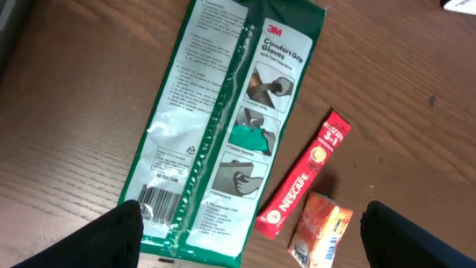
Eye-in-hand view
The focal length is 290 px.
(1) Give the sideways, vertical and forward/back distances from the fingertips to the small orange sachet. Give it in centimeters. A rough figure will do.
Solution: Right by 7 cm, down by 16 cm, forward by 13 cm.
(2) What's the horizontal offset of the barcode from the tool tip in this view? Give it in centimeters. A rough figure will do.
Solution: Left by 9 cm.
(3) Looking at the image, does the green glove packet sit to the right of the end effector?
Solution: No.
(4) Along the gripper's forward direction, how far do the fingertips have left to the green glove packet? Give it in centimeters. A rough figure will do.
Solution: 18 cm.
